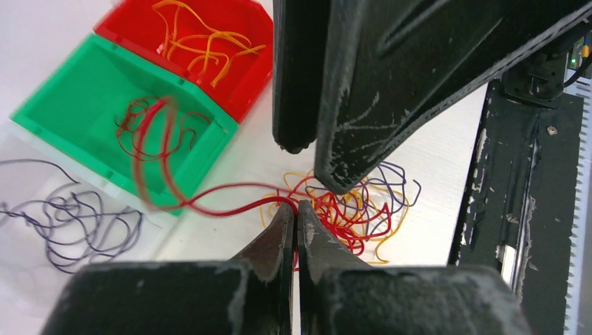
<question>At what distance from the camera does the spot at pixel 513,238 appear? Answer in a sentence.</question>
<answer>The spot at pixel 513,238 has a depth from the camera of 13.0 inches.</answer>
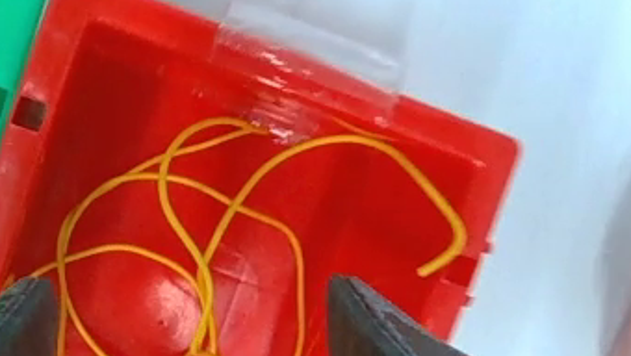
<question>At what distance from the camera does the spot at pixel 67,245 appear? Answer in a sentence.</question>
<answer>The spot at pixel 67,245 has a depth from the camera of 9.9 inches.</answer>
